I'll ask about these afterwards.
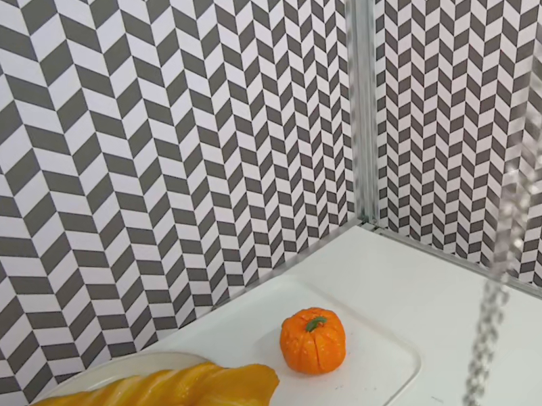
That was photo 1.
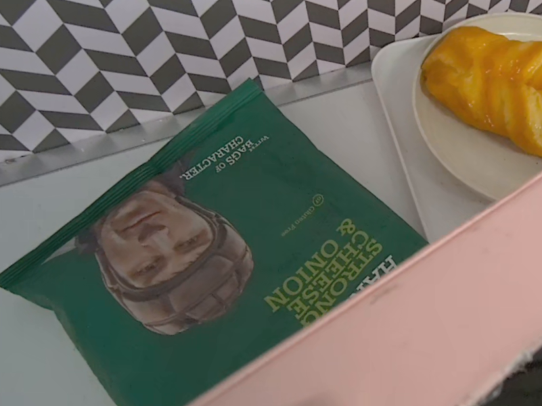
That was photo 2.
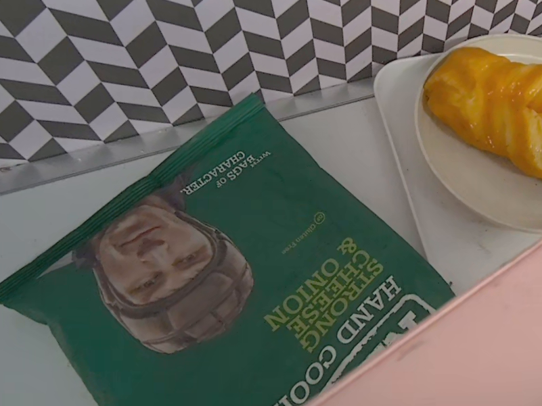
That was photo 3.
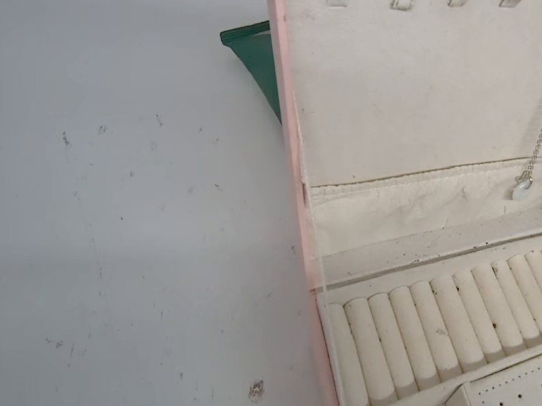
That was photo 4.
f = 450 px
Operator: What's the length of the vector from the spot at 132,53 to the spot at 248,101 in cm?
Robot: approximately 11.0 cm
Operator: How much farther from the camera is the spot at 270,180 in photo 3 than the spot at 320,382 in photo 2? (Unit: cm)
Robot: 28.9 cm
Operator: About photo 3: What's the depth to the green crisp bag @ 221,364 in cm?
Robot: approximately 31.6 cm
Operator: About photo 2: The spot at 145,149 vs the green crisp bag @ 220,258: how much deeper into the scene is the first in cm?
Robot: approximately 8.4 cm
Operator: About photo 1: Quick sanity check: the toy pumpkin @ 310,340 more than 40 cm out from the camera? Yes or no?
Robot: yes
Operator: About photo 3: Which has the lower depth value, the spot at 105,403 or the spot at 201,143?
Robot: the spot at 105,403
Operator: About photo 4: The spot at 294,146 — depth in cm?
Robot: approximately 21.8 cm
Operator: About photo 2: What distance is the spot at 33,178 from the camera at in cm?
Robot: approximately 42.9 cm
